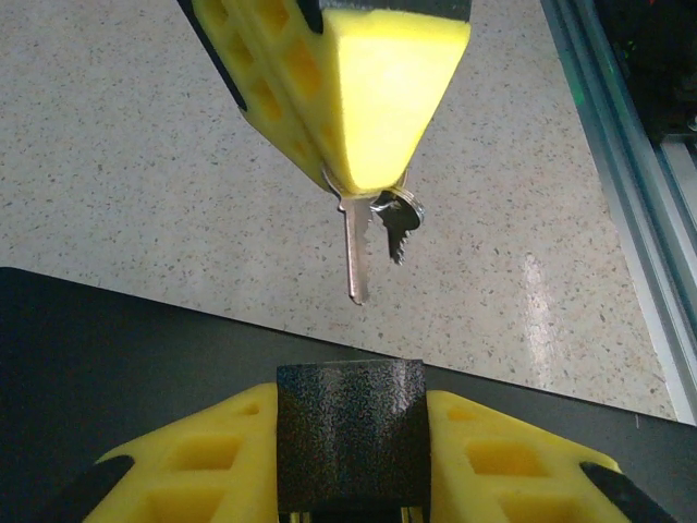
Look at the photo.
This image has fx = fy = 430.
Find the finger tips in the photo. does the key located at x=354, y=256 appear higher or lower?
Higher.
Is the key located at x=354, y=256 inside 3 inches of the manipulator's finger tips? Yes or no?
Yes.
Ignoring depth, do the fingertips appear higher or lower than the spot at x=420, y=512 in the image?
Higher.
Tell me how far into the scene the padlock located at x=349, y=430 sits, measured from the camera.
3.2 inches.
